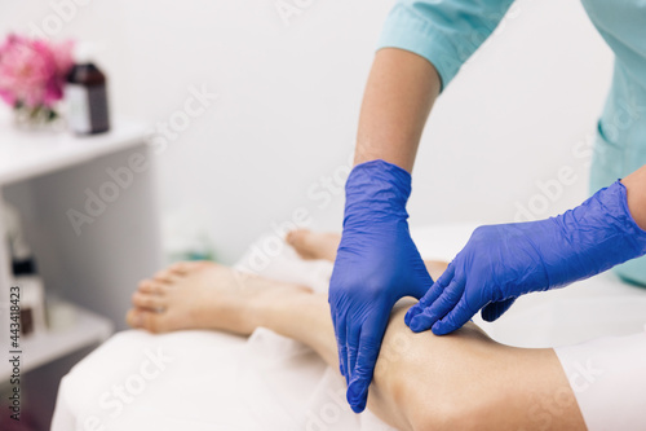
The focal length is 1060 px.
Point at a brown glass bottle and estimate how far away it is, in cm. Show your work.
Location: (87, 100)
Opposite edges: (84, 62), (91, 133)
Size in the image = sqrt((91 - 84)**2 + (133 - 62)**2) = 71 px
Actual size ~ 10.3 cm
Depth = focal length * actual size / size in the image = 1060 * 10.3 / 71 = 153.8 cm
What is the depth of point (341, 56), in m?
1.57
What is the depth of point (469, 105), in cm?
146.1
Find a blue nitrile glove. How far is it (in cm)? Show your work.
Location: (371, 269)
Opposite edges: (353, 409), (386, 163)
Size in the image = sqrt((386 - 353)**2 + (409 - 163)**2) = 248 px
Actual size ~ 23.7 cm
Depth = focal length * actual size / size in the image = 1060 * 23.7 / 248 = 101.3 cm
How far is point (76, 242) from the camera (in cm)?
178.8
